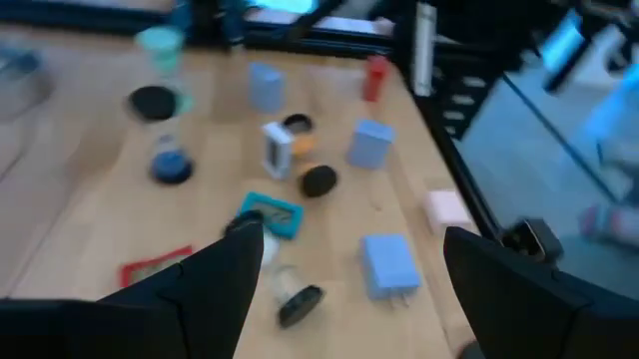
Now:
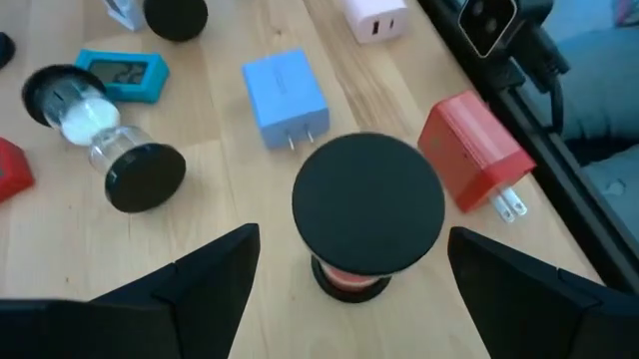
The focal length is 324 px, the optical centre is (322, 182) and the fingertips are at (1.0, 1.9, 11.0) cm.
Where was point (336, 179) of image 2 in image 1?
out of view
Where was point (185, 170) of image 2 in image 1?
[319, 303]
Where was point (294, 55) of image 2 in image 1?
[399, 239]
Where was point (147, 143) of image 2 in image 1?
[308, 285]
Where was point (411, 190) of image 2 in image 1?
out of view
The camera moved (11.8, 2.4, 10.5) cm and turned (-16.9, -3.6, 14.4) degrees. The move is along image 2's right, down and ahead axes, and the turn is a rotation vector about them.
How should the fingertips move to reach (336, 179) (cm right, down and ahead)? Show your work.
In image 1: out of view, so can't triangulate
Depth by eye ≈ 9.7 cm
Right of the camera = (x - centre x) * depth / focal length = (336 - 322) * 9.7 / 324 = 0.4 cm
Down from the camera = (y - centre y) * depth / focal length = (179 - 182) * 9.7 / 324 = -0.1 cm
Offset = (right, down, depth) - fingertips = (0.4, -0.1, 9.7) - (1.0, 1.9, 11.0) = (-0.6, -2.0, -1.3) cm
Between the fingers? no
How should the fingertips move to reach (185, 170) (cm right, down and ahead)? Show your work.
In image 1: (319, 303)
Lens distortion: small
With the camera's turn undone = (319, 303) rotated by (16.9, 3.6, -14.4) degrees = (356, 198)
Parallax in x = 356 - 185 = 171 px
Pixels from centre = 356 - 322 = 34 px
Depth = (focal length * move right - pixels from centre * move ahead) / parallax = (324 * 11.8 - 34 * 10.5) / 171 = (3823.2 - 357) / 171 = 3466.2 / 171 = 20.3 cm
Right of the camera = (x - centre x) * depth / focal length = (185 - 322) * 20.3 / 324 = -8.6 cm
Down from the camera = (y - centre y) * depth / focal length = (170 - 182) * 20.3 / 324 = -0.8 cm
Offset = (right, down, depth) - fingertips = (-8.6, -0.8, 20.3) - (1.0, 1.9, 11.0) = (-9.6, -2.7, 9.3) cm
Between the fingers? no
